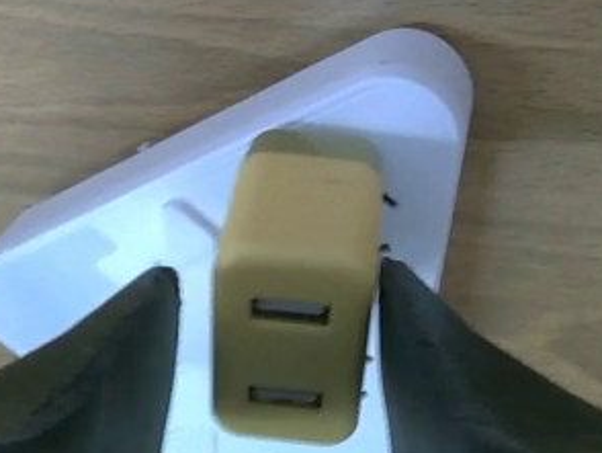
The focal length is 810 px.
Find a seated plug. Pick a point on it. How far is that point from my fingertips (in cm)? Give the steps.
Where the fingertips would meet: pixel (276, 281), depth: about 14.9 cm
Seated plug: pixel (297, 224), depth: about 13.5 cm
Ahead = object depth - fingertip depth = 13.5 - 14.9 = -1.4 cm
Right of the fingertips: about 0.4 cm
Down from the fingertips: about -1.1 cm
Straight-line distance = sqrt(ahead^2 + right^2 + down^2) = sqrt((-1.4)^2 + 0.4^2 + (-1.1)^2) = 1.8 cm
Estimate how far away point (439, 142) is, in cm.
15.5
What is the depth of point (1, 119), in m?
0.246
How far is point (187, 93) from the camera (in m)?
0.214
